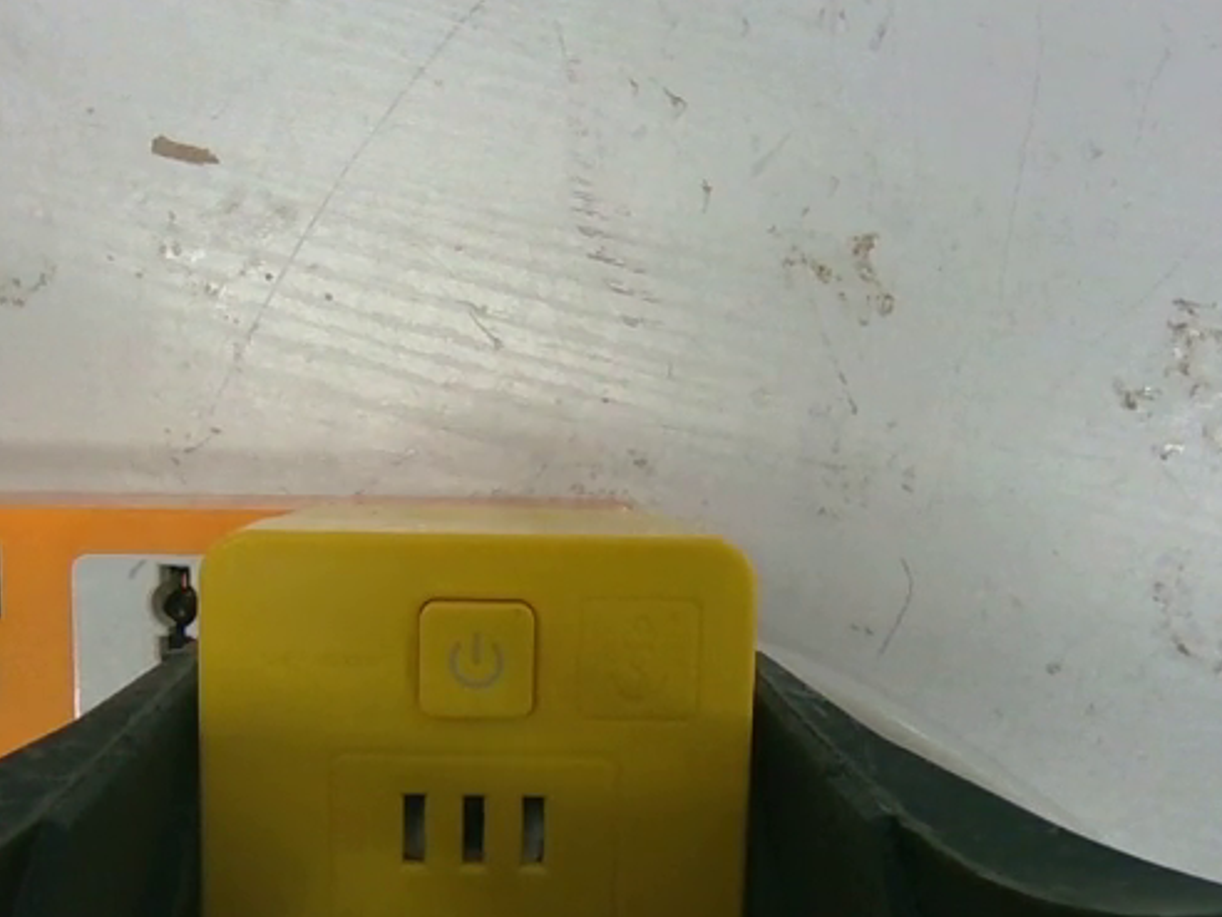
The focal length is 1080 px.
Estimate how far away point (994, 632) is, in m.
0.200
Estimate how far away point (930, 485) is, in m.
0.198
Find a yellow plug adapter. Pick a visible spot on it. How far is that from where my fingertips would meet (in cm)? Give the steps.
Where the fingertips would meet: at (474, 665), depth ≈ 14.9 cm
Yellow plug adapter: at (478, 659), depth ≈ 10.9 cm
Forward = object depth - fingertip depth = 10.9 - 14.9 = -4.0 cm
Right of the fingertips ≈ 0.1 cm
Down from the fingertips ≈ -0.5 cm
Distance = √(forward² + right² + down²) = √((-4.0)² + 0.1² + (-0.5)²) = 4.0 cm
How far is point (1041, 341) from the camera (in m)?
0.195
